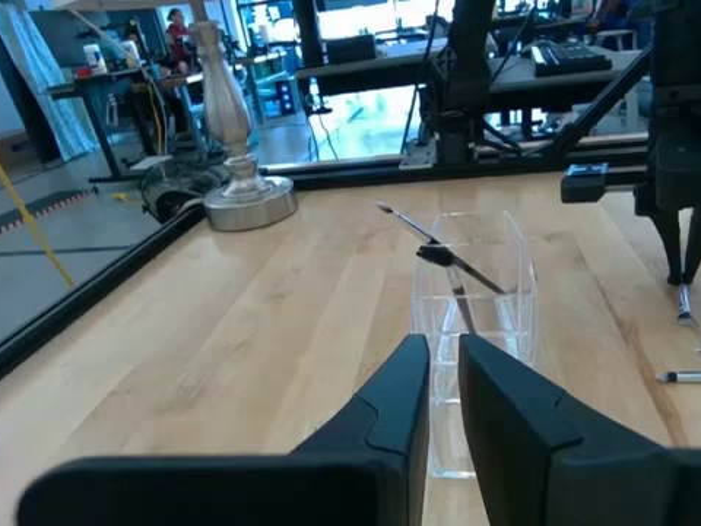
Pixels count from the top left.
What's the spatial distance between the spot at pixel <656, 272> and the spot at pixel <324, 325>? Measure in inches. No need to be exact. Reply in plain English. The distance from the spot at pixel <656, 272> to the spot at pixel <324, 325> is 11 in.
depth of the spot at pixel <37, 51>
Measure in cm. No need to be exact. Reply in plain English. The depth of the spot at pixel <37, 51> is 430 cm.
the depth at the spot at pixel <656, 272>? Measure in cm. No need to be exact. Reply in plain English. The spot at pixel <656, 272> has a depth from the camera of 38 cm.
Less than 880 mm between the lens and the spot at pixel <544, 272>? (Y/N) Y
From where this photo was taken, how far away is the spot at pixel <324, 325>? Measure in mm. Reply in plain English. The spot at pixel <324, 325> appears at a camera distance of 404 mm.
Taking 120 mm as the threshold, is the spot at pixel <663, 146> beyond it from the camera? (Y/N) Y
